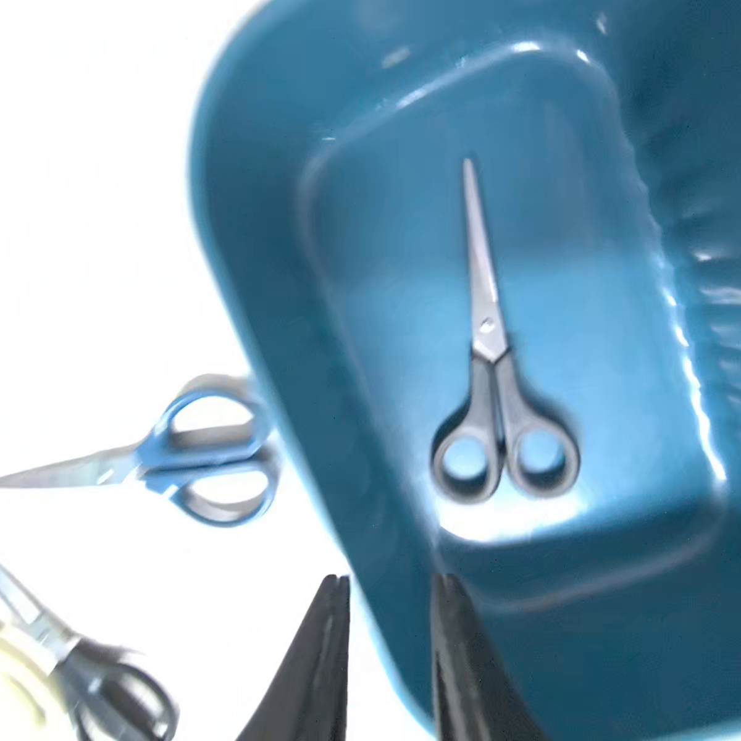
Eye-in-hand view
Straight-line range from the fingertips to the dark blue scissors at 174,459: 152 millimetres.
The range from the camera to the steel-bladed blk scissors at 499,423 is 183 millimetres.
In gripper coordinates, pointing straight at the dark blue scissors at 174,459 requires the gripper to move down.
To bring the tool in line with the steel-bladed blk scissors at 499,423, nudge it right.
